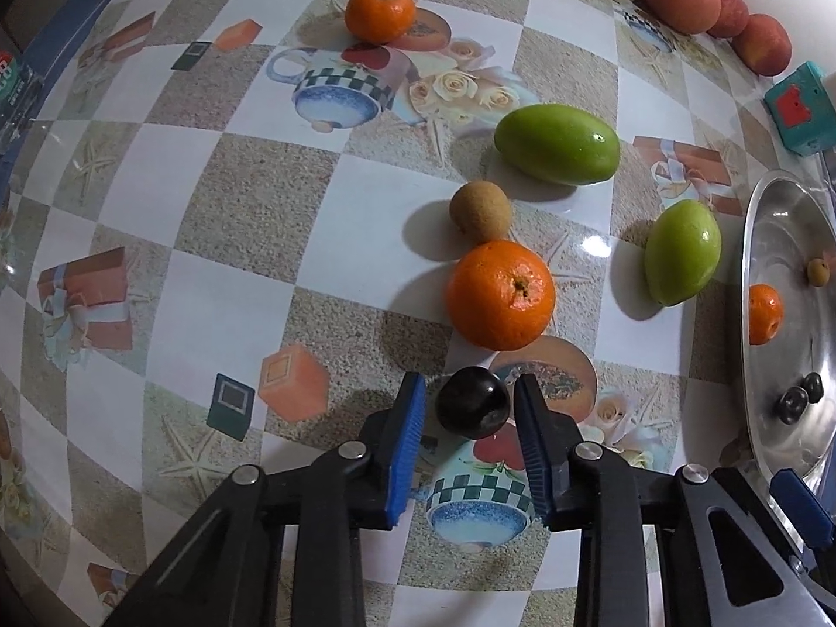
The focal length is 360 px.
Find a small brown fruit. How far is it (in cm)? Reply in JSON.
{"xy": [481, 210], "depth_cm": 13.2}
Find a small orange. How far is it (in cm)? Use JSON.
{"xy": [767, 310], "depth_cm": 15.5}
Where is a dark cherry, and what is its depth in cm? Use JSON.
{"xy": [474, 405], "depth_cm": 12.2}
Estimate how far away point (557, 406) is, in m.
0.150
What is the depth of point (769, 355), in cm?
18.9
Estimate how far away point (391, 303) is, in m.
0.142
